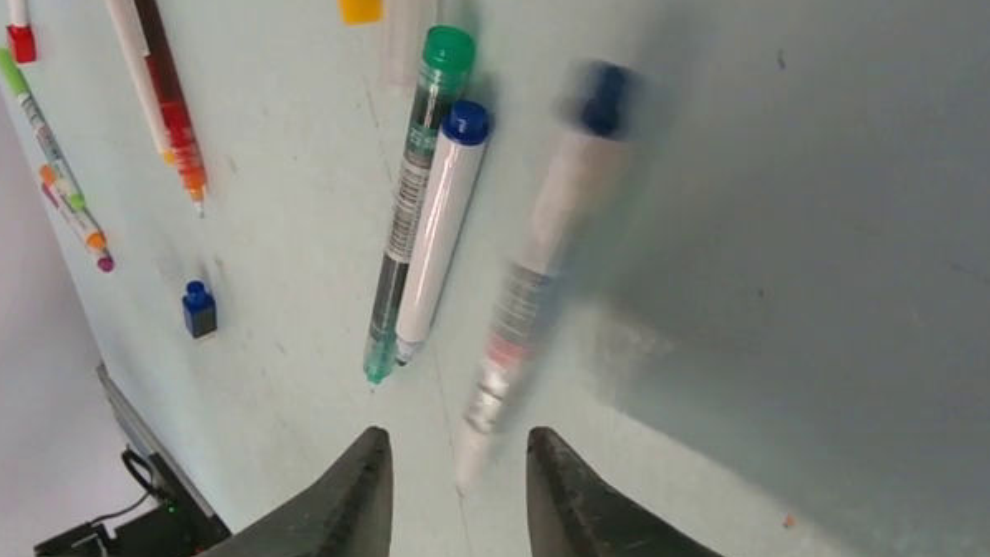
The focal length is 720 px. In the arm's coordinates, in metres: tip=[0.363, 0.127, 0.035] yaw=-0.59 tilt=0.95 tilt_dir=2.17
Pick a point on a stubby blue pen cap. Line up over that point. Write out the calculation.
Stubby blue pen cap: at (609, 78)
Where the gripper would land: (555, 390)
Gap right in the picture ~ 0.009 m
Gap up in the picture ~ 0.070 m
Picture right, in the arm's axes = (cos(yaw), sin(yaw)) = (cos(-0.59), sin(-0.59)) = (0.831, -0.556)
Picture up, in the arm's axes = (-sin(yaw), cos(yaw)) = (0.556, 0.831)
Move = gap right * picture right + gap up * picture up = 0.009 * (0.831, -0.556) + 0.070 * (0.556, 0.831) = (0.046, 0.053) m
New position = tip + move = (0.363, 0.127) + (0.046, 0.053) = (0.409, 0.180) m
Distance to move = sqrt(0.046**2 + 0.053**2) = 0.070 m
Lined up before the move (within 0.02 m)? 0.070 >= 0.02, so no
